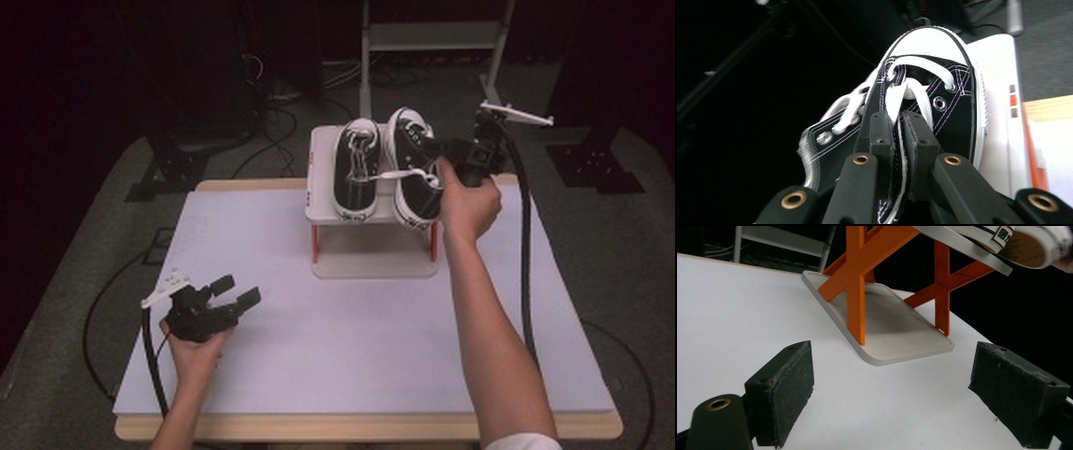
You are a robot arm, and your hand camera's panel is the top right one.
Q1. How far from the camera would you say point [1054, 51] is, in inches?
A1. Maybe 43.2 in.

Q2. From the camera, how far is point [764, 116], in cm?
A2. Depth: 104.3 cm.

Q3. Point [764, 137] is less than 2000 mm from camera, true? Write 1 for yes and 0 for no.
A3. 1

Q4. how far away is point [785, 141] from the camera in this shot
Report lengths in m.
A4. 1.103 m or so.

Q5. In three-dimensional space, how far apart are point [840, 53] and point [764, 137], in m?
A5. roughly 0.664 m

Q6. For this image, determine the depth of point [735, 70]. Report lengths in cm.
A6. Approximately 95.7 cm.

